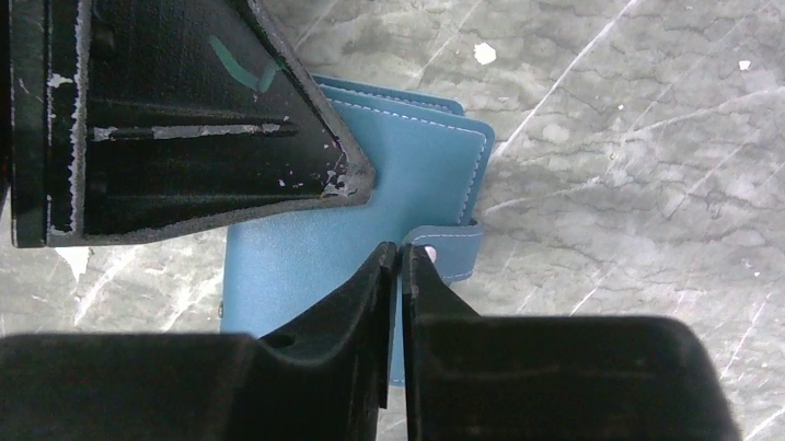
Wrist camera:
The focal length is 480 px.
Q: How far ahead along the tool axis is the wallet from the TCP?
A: Approximately 0.007 m.
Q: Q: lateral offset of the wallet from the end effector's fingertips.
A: 0.036 m left.
